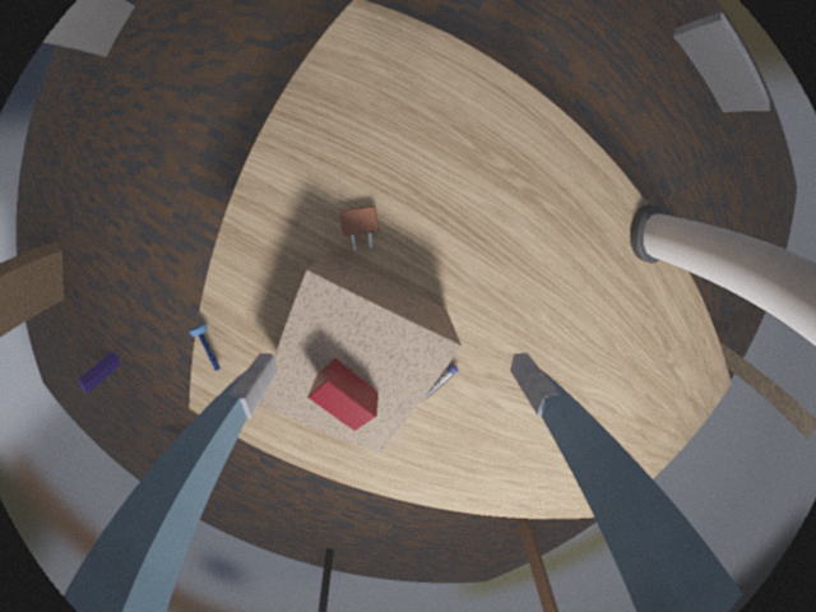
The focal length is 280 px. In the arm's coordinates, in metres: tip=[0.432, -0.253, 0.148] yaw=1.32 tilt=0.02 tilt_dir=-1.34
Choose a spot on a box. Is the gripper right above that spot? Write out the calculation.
Box: pixel (364, 341)
Spot straight below the gripper: (396, 255)
Error right in the picture: about -0.030 m
Error up in the picture: about -0.061 m
Picture right, in the arm's axes = (cos(yaw), sin(yaw)) = (cos(1.32), sin(1.32)) = (0.248, 0.969)
Picture up, in the arm's axes = (-sin(yaw), cos(yaw)) = (-0.969, 0.248)
Move = error right * picture right + error up * picture up = -0.030 * (0.248, 0.969) + (-0.061) * (-0.969, 0.248) = (0.052, -0.044) m
Goal = tip + move = (0.432, -0.253) + (0.052, -0.044) = (0.484, -0.297) m
Distance to move = sqrt(0.052^2 + (-0.044)^2) = 0.068 m
Lined up (within 0.02 m)? 0.068 >= 0.02, so no
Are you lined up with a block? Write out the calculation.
Block: pixel (344, 395)
Spot straight below the gripper: (396, 255)
Error right in the picture: about -0.045 m
Error up in the picture: about -0.096 m
Picture right, in the arm's axes = (cos(yaw), sin(yaw)) = (cos(1.32), sin(1.32)) = (0.248, 0.969)
Picture up, in the arm's axes = (-sin(yaw), cos(yaw)) = (-0.969, 0.248)
Move = error right * picture right + error up * picture up = -0.045 * (0.248, 0.969) + (-0.096) * (-0.969, 0.248) = (0.082, -0.067) m
Goal = tip + move = (0.432, -0.253) + (0.082, -0.067) = (0.514, -0.320) m
Distance to move = sqrt(0.082^2 + (-0.067)^2) = 0.106 m
Lined up (within 0.02 m)? 0.106 >= 0.02, so no
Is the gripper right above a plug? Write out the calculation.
Plug: pixel (358, 222)
Spot straight below the gripper: (396, 255)
Error right in the picture: about -0.041 m
Error up in the picture: about 0.039 m
Picture right, in the arm's axes = (cos(yaw), sin(yaw)) = (cos(1.32), sin(1.32)) = (0.248, 0.969)
Picture up, in the arm's axes = (-sin(yaw), cos(yaw)) = (-0.969, 0.248)
Move = error right * picture right + error up * picture up = -0.041 * (0.248, 0.969) + 0.039 * (-0.969, 0.248) = (-0.048, -0.030) m
Goal = tip + move = (0.432, -0.253) + (-0.048, -0.030) = (0.384, -0.283) m
Distance to move = sqrt((-0.048)^2 + (-0.030)^2) = 0.057 m
Lined up (within 0.02 m)? 0.057 >= 0.02, so no
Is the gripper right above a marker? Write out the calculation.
Marker: pixel (443, 379)
Spot straight below the gripper: (396, 255)
Error right in the picture: about 0.063 m
Error up in the picture: about -0.164 m
Picture right, in the arm's axes = (cos(yaw), sin(yaw)) = (cos(1.32), sin(1.32)) = (0.248, 0.969)
Picture up, in the arm's axes = (-sin(yaw), cos(yaw)) = (-0.969, 0.248)
Move = error right * picture right + error up * picture up = 0.063 * (0.248, 0.969) + (-0.164) * (-0.969, 0.248) = (0.175, 0.020) m
Goal = tip + move = (0.432, -0.253) + (0.175, 0.020) = (0.607, -0.233) m
Distance to move = sqrt(0.175^2 + 0.020^2) = 0.176 m
Lined up (within 0.02 m)? 0.176 >= 0.02, so no
